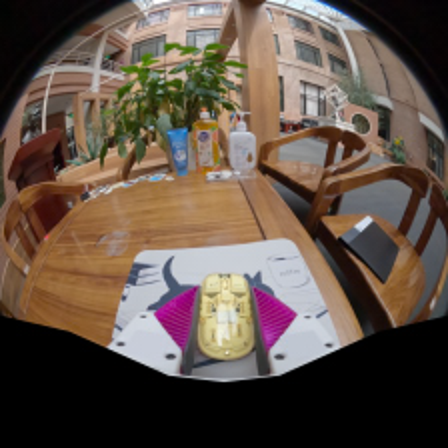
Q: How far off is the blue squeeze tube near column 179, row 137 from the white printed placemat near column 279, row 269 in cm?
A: 48.4
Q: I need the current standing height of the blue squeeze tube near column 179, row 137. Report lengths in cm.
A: 15.2
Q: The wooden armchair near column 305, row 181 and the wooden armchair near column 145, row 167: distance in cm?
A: 130.8
